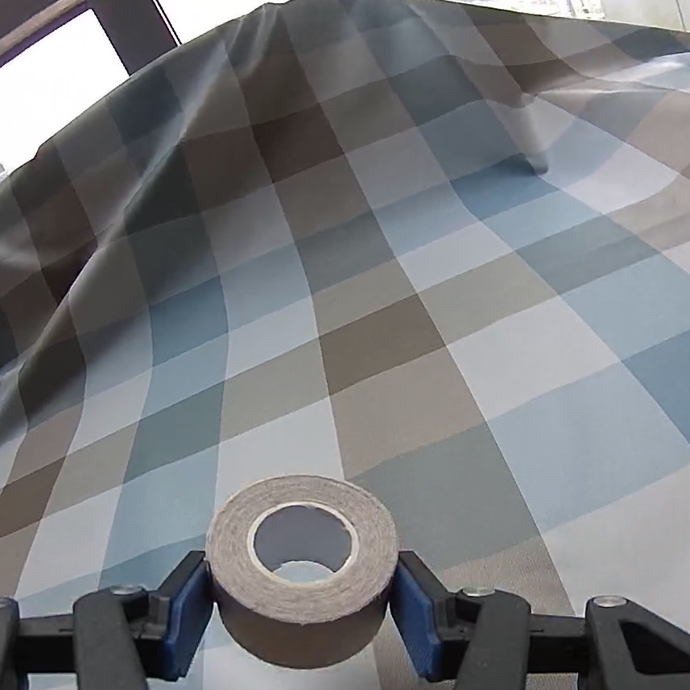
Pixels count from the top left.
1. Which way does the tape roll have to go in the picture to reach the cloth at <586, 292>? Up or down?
up
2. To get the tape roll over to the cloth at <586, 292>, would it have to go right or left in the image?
right
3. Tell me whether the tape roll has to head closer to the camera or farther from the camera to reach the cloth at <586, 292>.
farther
